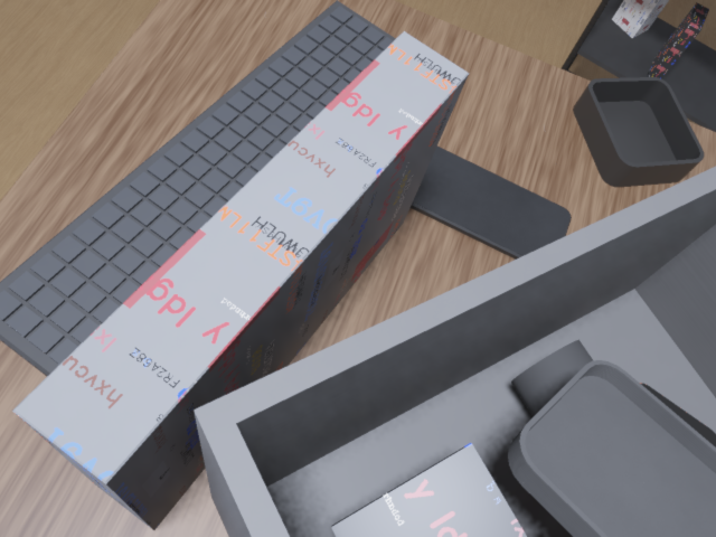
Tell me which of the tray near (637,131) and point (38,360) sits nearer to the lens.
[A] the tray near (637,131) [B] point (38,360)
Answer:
B
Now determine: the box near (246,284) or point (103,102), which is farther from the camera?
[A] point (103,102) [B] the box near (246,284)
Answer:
A
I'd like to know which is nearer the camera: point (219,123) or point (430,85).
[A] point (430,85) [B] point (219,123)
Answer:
A
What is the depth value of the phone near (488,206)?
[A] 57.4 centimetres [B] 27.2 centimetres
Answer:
A
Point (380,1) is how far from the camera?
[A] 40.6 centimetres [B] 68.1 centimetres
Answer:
B
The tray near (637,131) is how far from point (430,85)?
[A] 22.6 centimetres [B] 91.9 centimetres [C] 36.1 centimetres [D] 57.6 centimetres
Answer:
C
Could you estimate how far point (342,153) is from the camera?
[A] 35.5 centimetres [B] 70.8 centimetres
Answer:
A
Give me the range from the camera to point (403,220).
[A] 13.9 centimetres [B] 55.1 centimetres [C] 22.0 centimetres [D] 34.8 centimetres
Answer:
B
